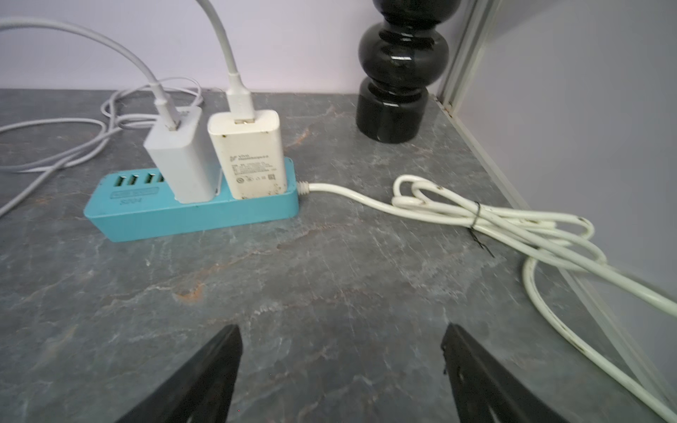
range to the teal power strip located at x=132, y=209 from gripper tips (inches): 7.5
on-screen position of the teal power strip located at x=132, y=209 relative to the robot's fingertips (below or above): above
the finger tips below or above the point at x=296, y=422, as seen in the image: above
